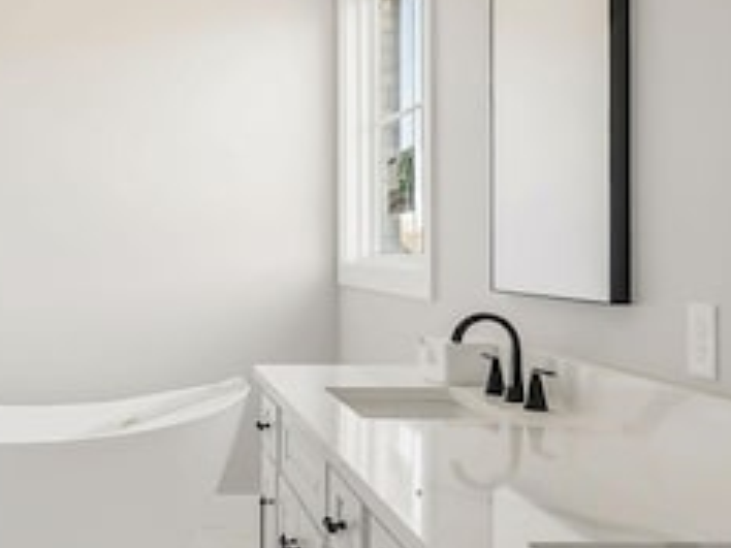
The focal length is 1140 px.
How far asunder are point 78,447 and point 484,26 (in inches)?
68.4

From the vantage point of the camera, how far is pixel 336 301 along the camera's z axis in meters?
4.66

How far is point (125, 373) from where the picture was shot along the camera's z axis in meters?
4.51

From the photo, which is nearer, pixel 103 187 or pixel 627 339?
pixel 627 339

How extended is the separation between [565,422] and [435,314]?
117 cm

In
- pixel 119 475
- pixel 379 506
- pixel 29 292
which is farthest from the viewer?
pixel 29 292

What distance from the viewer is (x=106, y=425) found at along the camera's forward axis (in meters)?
4.28

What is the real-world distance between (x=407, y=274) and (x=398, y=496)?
2.15m

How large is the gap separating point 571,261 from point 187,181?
2582 millimetres

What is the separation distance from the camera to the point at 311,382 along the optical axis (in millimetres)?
2634

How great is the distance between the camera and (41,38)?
4.41m

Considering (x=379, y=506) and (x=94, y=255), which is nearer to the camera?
(x=379, y=506)

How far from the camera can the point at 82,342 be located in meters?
4.47

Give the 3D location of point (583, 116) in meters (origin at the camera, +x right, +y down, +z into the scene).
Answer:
(0.39, -0.29, 2.19)

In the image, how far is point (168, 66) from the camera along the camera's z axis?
4.52m

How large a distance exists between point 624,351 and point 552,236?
0.33 meters

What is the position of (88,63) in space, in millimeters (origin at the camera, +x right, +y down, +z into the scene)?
(-1116, -852, 4454)

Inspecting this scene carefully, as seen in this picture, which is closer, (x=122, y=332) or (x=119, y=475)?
(x=119, y=475)

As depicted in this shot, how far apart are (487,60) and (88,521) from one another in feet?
6.15

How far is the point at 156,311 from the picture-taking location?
14.9 ft

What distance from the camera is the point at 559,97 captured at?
7.55 ft

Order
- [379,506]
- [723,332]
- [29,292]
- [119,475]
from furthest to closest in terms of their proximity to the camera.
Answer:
[29,292]
[119,475]
[723,332]
[379,506]

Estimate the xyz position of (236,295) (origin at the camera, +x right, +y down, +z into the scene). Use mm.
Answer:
(-528, 88, 4599)
